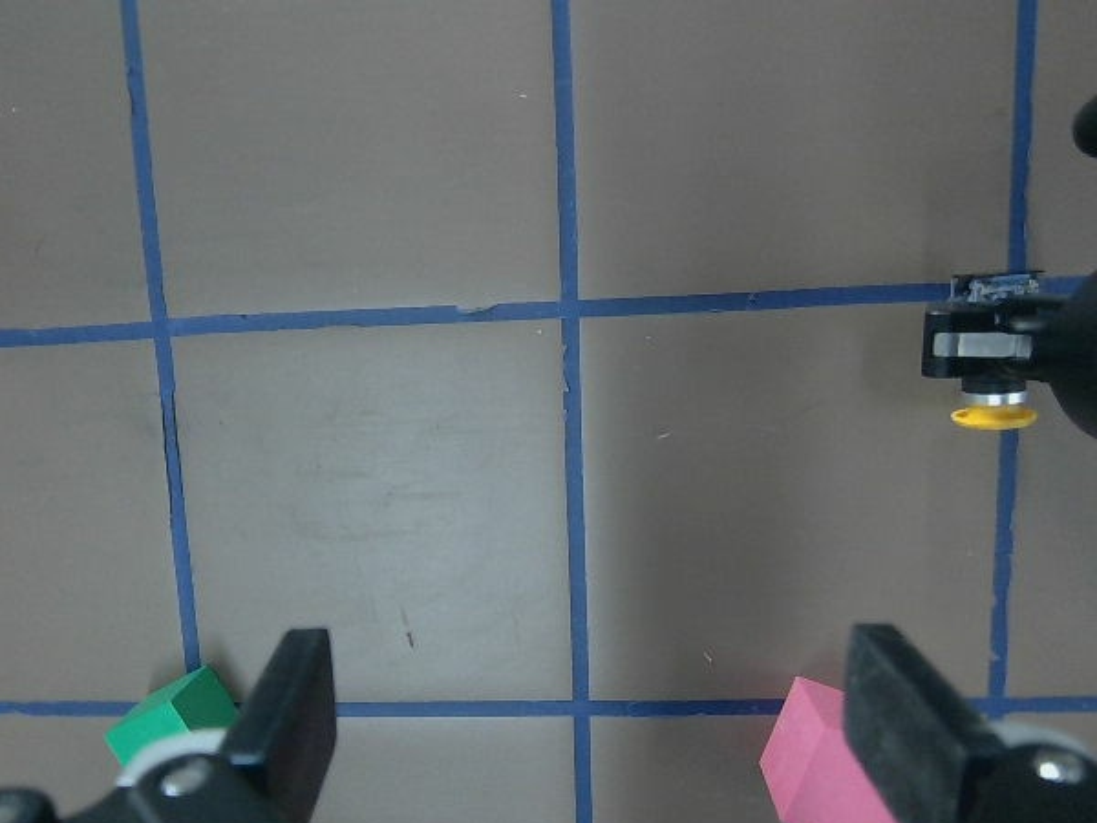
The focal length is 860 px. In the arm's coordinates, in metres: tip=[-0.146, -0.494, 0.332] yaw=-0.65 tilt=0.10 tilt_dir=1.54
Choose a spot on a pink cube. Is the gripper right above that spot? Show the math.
Pink cube: at (823, 790)
Where the gripper would land: (595, 431)
Gap right in the image ≈ 0.118 m
Gap up in the image ≈ -0.183 m
Image right, in the arm's axes = (cos(yaw), sin(yaw)) = (cos(-0.65), sin(-0.65)) = (0.796, -0.605)
Image up, in the arm's axes = (-sin(yaw), cos(yaw)) = (0.605, 0.796)
Move = gap right * image right + gap up * image up = 0.118 * (0.796, -0.605) + (-0.183) * (0.605, 0.796) = (-0.017, -0.217) m
New position = tip + move = (-0.146, -0.494) + (-0.017, -0.217) = (-0.163, -0.711) m
Length of the move = sqrt((-0.017)^2 + (-0.217)^2) = 0.218 m
Lined up (within 0.02 m)? 0.218 >= 0.02, so no
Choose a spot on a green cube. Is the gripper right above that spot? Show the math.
Green cube: at (196, 703)
Where the gripper would land: (595, 431)
Gap right in the image ≈ -0.236 m
Gap up in the image ≈ -0.157 m
Image right, in the arm's axes = (cos(yaw), sin(yaw)) = (cos(-0.65), sin(-0.65)) = (0.796, -0.605)
Image up, in the arm's axes = (-sin(yaw), cos(yaw)) = (0.605, 0.796)
Move = gap right * image right + gap up * image up = -0.236 * (0.796, -0.605) + (-0.157) * (0.605, 0.796) = (-0.283, 0.018) m
New position = tip + move = (-0.146, -0.494) + (-0.283, 0.018) = (-0.429, -0.476) m
Length of the move = sqrt((-0.283)^2 + 0.018^2) = 0.284 m
Lined up (within 0.02 m)? 0.284 >= 0.02, so no
